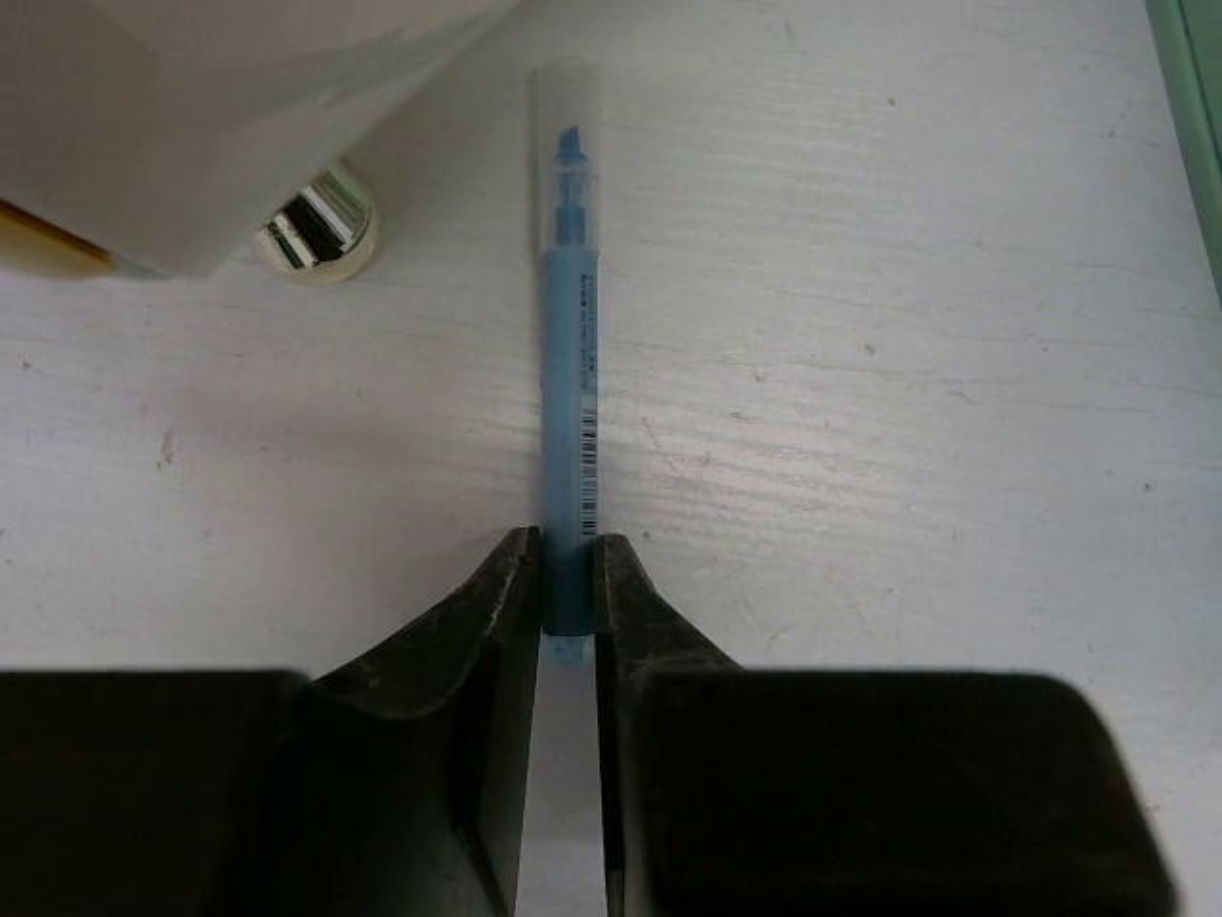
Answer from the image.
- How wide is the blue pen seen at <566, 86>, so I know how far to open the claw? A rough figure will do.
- 11 millimetres
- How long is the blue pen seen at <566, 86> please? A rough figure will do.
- 125 millimetres
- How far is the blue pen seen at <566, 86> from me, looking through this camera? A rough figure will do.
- 158 millimetres
